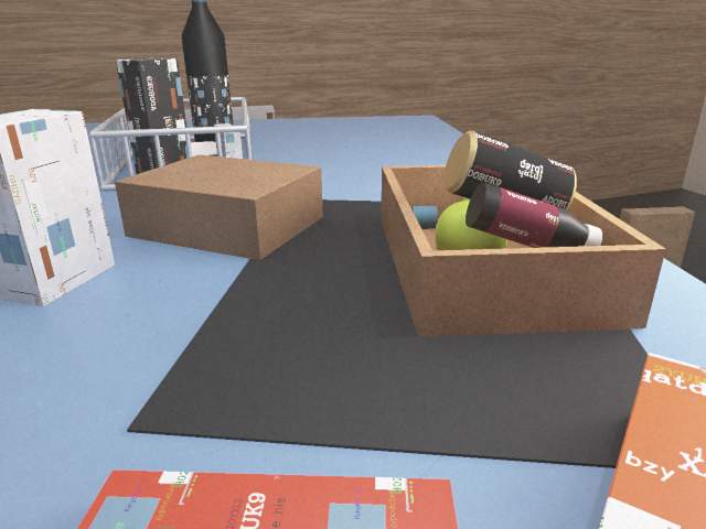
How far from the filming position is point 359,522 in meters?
0.26

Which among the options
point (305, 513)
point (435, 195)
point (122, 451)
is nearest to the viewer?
point (305, 513)

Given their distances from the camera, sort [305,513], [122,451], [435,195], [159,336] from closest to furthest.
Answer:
1. [305,513]
2. [122,451]
3. [159,336]
4. [435,195]

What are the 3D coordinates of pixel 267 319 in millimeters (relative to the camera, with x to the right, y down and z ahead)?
(-78, 50, 477)

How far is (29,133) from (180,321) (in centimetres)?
21.4

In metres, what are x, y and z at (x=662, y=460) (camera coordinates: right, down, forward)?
(0.149, 0.094, 0.252)

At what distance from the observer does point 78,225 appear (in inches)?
21.10

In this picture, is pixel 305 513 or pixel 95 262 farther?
pixel 95 262

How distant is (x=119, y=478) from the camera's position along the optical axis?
0.934 feet

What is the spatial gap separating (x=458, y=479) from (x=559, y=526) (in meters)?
0.06

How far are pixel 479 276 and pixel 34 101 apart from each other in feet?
8.77

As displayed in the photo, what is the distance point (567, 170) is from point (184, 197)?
0.42m

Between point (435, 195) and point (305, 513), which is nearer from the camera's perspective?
point (305, 513)

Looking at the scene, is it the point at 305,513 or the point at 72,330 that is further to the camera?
the point at 72,330

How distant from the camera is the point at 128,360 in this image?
0.42 metres

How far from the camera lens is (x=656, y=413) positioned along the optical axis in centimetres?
28.2

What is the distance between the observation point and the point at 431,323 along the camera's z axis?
17.42 inches

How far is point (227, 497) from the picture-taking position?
10.74 inches

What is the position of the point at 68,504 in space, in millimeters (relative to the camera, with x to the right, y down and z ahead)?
(-159, 135, 294)

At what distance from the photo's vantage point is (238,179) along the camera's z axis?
64.6 centimetres

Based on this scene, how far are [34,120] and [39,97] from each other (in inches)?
93.68

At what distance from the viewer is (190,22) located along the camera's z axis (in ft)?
3.49

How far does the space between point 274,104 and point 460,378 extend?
264.2 cm
